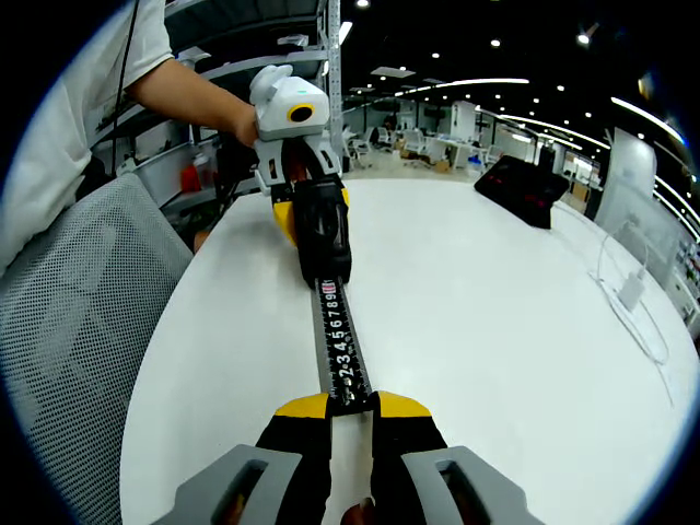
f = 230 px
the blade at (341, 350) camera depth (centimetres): 13.7
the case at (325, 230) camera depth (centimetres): 18.4
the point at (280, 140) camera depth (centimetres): 22.0
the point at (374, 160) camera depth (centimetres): 395.2
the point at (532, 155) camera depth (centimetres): 356.2
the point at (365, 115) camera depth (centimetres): 455.9
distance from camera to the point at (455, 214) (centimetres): 34.3
